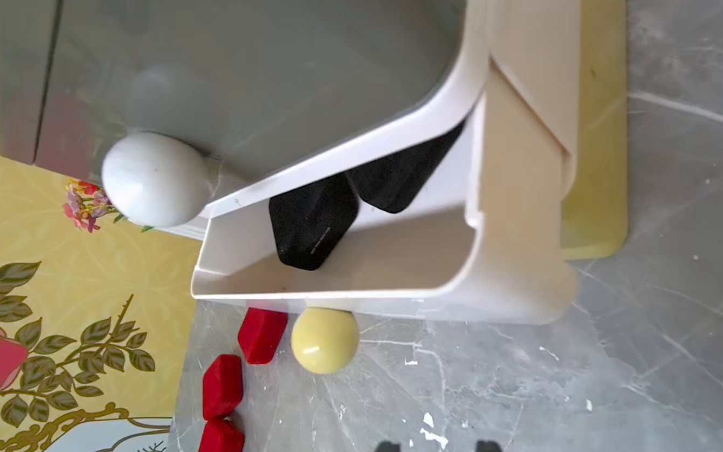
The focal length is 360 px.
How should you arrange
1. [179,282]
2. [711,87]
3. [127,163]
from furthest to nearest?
[179,282] > [711,87] > [127,163]

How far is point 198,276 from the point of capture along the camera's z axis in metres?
0.23

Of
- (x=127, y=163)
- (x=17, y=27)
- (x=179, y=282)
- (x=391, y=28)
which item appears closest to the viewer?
(x=391, y=28)

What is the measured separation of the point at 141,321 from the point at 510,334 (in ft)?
2.12

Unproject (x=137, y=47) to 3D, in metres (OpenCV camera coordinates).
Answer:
(-0.048, -0.036, 0.094)

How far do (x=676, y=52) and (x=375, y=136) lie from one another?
0.619 feet

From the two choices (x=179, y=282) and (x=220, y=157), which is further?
(x=179, y=282)

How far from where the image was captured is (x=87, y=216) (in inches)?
19.95

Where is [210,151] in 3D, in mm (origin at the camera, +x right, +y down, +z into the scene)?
(-50, -23, 138)

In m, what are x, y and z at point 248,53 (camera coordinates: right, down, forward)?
(-0.023, -0.034, 0.087)

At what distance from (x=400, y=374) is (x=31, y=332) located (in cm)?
58.3

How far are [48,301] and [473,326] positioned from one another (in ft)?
2.11

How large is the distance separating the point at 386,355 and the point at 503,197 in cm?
21.5

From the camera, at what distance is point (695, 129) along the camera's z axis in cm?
15.7

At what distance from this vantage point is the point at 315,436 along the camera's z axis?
1.034 feet

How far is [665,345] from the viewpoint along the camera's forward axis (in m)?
0.14

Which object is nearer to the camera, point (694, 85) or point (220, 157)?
point (220, 157)

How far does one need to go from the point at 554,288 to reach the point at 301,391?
30.0cm

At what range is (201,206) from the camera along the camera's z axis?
0.433ft

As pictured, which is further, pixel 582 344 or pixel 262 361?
pixel 262 361

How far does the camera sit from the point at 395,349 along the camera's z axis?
271 millimetres

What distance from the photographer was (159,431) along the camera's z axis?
2.113 ft

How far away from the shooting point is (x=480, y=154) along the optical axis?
83 mm
